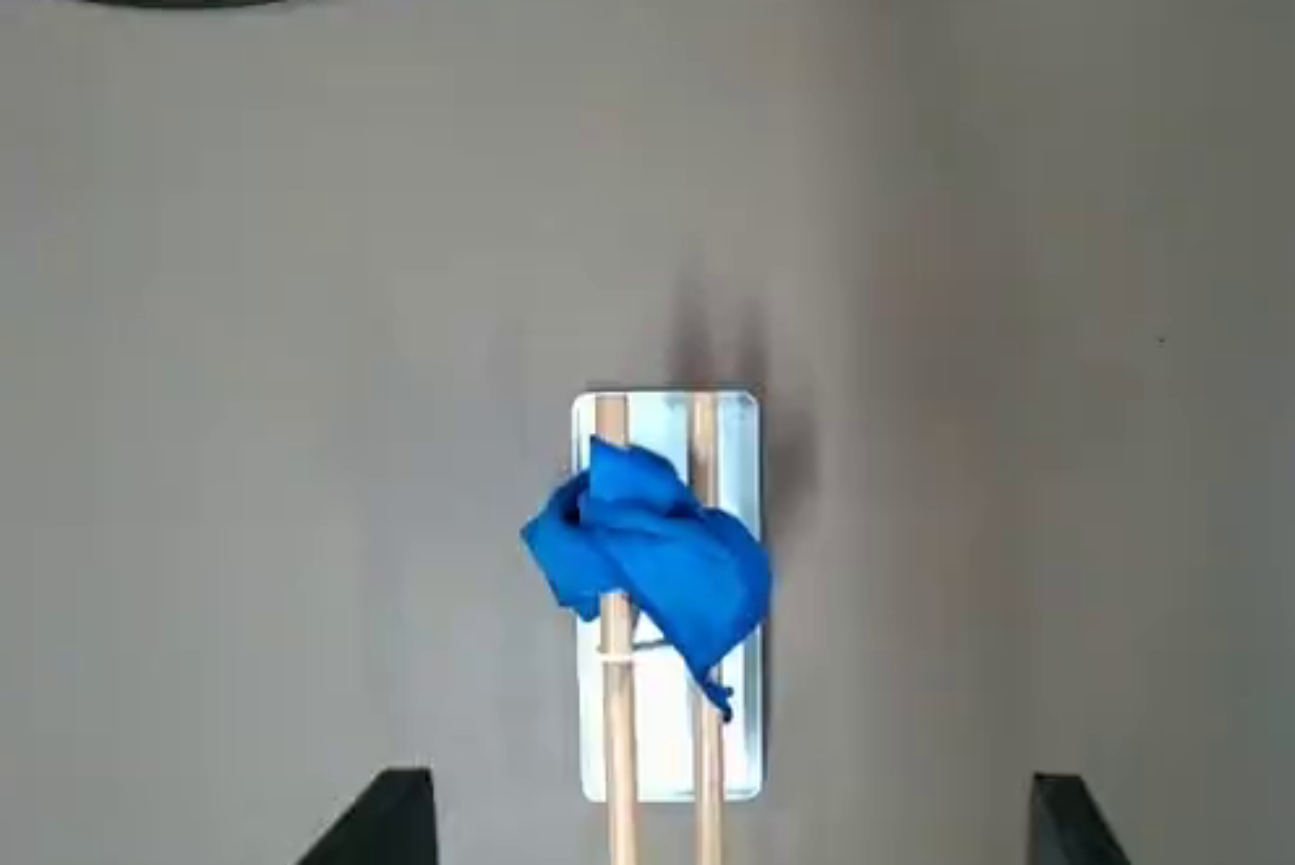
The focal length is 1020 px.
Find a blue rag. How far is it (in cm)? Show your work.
Location: (622, 526)
Edges: (555, 491), (752, 629)
Span in pixels = √((752 − 555)² + (629 − 491)²) = 241 px
Actual span ≈ 11.0 cm
Depth = focal length × actual span ÷ span in pixels = 1020 × 11.0 ÷ 241 = 46.6 cm
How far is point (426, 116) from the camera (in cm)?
57.6
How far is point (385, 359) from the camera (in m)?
0.58
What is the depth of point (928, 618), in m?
0.61
